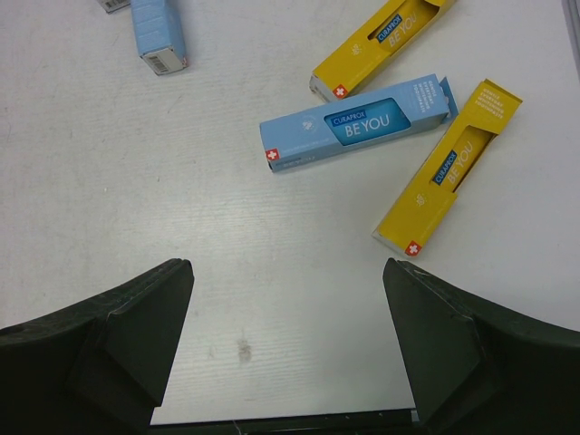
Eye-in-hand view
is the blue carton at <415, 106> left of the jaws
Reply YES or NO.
NO
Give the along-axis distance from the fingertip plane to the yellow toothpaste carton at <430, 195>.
11.4cm
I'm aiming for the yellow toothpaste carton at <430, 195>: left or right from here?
right
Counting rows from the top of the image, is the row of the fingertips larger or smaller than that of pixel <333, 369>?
smaller
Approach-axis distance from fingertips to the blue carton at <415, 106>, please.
18.0cm
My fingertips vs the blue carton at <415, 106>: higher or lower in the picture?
lower
